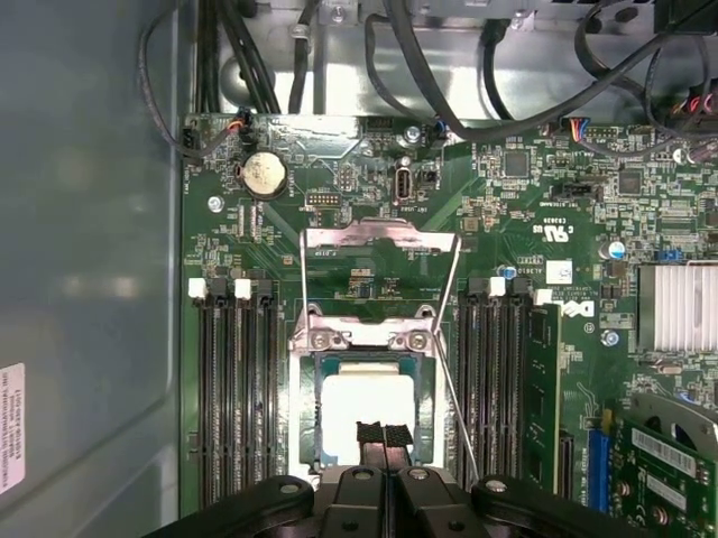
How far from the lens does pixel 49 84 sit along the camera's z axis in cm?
12.1

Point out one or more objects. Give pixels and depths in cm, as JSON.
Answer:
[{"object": "cpu", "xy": [361, 405], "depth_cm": 21.0}, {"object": "thin latch lever", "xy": [453, 392], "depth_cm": 21.6}]

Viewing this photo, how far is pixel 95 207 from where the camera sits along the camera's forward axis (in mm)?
145

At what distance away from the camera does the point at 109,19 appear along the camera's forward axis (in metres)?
0.152

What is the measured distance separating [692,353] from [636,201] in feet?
0.272

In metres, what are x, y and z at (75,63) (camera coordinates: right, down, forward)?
(-0.086, -0.064, 0.133)

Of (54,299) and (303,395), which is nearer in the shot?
(54,299)

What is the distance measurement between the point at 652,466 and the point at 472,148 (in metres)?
0.161

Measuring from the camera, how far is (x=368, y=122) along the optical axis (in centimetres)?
21.5

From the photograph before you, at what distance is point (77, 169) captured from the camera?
0.134 m

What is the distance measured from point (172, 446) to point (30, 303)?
122mm

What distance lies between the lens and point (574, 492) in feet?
0.726

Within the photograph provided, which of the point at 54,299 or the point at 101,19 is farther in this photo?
the point at 101,19

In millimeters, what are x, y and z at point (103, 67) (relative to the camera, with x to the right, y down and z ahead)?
(-86, -70, 148)

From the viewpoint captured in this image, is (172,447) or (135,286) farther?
(172,447)

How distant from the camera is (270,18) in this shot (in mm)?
233

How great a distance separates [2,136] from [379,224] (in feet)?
0.367

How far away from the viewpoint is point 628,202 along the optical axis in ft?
0.729
